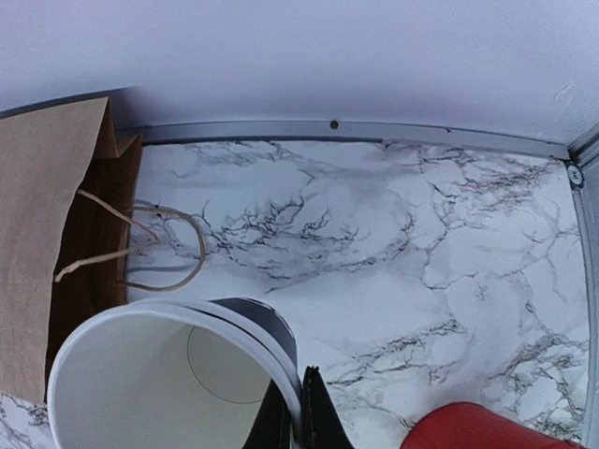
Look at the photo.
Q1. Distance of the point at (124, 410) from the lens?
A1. about 0.091 meters

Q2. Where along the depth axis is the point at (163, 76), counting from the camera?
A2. about 0.263 meters

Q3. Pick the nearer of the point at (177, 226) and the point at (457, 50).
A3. the point at (457, 50)

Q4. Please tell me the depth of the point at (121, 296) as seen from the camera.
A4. about 0.275 meters

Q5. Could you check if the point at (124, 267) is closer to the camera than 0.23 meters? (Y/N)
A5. N

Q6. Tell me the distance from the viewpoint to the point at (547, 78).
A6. about 0.219 meters

